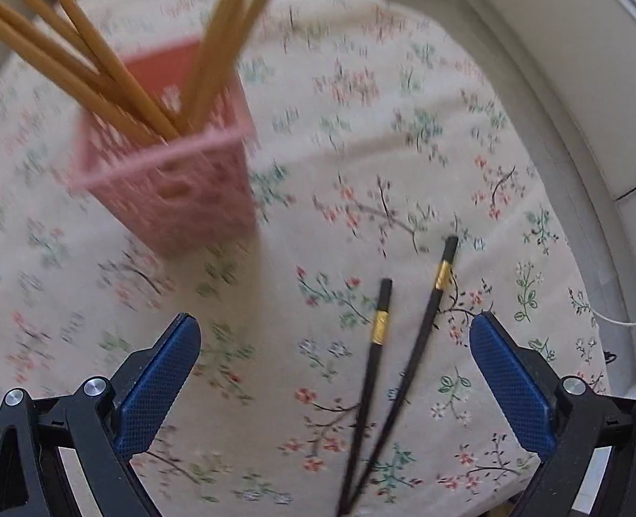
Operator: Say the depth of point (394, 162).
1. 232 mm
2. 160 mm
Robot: 1.
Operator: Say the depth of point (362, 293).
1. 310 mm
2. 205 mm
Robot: 2.
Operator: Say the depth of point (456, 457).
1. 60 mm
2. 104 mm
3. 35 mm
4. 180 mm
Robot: 4.
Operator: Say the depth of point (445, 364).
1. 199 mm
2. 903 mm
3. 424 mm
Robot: 1.
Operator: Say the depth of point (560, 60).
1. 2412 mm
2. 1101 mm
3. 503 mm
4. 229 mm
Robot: 3.
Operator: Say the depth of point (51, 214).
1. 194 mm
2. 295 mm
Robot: 1.
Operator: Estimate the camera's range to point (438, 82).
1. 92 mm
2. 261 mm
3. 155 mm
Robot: 2.
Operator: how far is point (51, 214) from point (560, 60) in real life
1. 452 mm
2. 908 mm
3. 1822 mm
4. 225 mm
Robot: 2.
